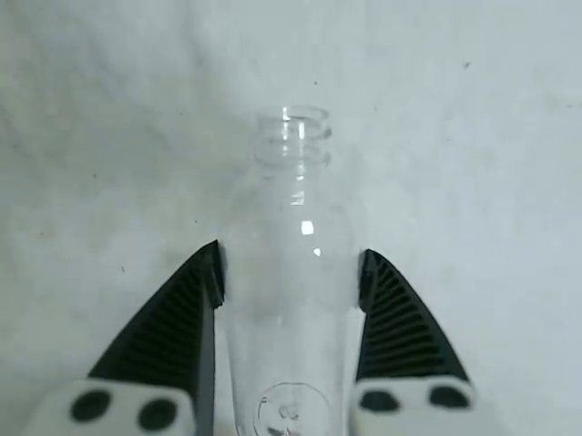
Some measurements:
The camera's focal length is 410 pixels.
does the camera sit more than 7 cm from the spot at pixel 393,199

yes

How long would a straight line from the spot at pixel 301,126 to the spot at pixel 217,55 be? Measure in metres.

The distance is about 0.041 m.

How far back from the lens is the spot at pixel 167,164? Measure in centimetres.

Close to 17.1 cm.

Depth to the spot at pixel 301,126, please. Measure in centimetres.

Maybe 16.1 cm.

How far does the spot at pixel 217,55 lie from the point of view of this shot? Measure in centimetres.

The spot at pixel 217,55 sits about 15.6 cm away.

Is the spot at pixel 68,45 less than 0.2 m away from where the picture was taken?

yes

